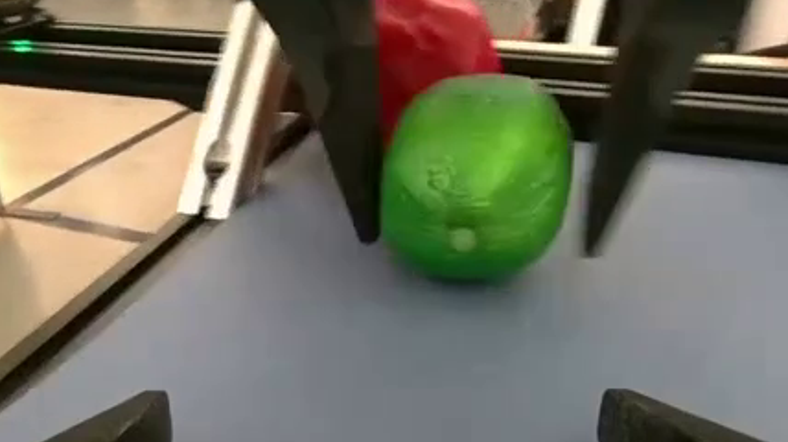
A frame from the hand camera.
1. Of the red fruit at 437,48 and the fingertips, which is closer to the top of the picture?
the red fruit at 437,48
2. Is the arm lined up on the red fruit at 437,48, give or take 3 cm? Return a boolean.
false
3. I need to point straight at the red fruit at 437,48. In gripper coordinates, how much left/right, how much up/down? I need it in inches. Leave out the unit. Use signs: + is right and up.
0.8, 2.6
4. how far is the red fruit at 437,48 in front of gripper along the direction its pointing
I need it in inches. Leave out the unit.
3.5
